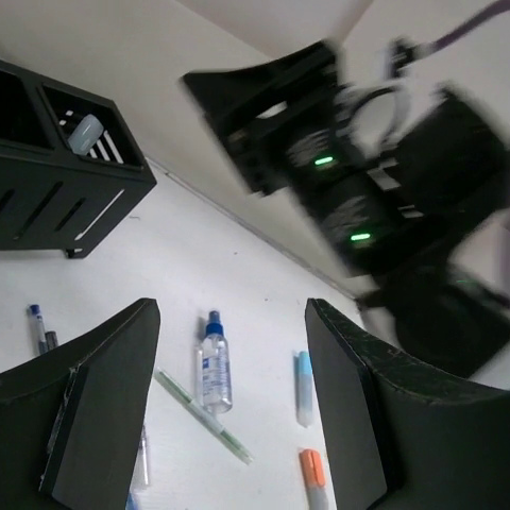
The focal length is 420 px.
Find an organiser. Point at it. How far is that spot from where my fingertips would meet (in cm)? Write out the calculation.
Where the fingertips would meet: pixel (230, 306), depth ≈ 14.9 cm
Organiser: pixel (0, 176), depth ≈ 27.6 cm
Ahead = object depth − fingertip depth = 27.6 − 14.9 = 12.7 cm
Right of the fingertips ≈ -16.0 cm
Down from the fingertips ≈ -7.3 cm
Total distance = √(ahead² + right² + down²) = √(12.7² + (-16.0)² + (-7.3)²) = 21.7 cm
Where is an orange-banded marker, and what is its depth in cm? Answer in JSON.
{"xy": [311, 472], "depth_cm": 50.7}
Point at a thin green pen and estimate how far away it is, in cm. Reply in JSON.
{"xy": [202, 417], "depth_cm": 43.8}
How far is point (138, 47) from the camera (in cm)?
57.2
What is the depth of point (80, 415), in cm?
8.0
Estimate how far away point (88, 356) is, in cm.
9.1
